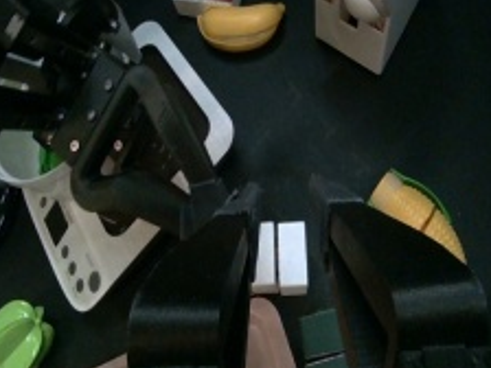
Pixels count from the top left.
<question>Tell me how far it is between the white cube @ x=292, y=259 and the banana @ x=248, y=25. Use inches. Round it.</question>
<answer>about 7 in</answer>
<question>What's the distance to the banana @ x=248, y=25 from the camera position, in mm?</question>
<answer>about 333 mm</answer>
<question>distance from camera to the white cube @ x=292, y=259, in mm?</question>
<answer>about 243 mm</answer>
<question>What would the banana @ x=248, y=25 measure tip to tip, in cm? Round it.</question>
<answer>about 8 cm</answer>
